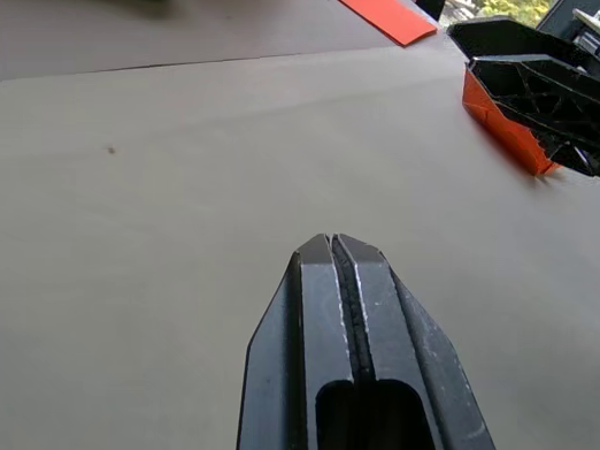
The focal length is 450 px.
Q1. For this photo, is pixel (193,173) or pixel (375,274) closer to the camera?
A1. pixel (375,274)

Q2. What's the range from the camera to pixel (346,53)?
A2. about 19.7 inches

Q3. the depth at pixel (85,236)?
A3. about 8.2 inches

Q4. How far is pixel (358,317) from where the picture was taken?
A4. about 2.7 inches

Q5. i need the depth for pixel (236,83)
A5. about 14.0 inches

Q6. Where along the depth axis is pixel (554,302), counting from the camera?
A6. about 13.3 inches

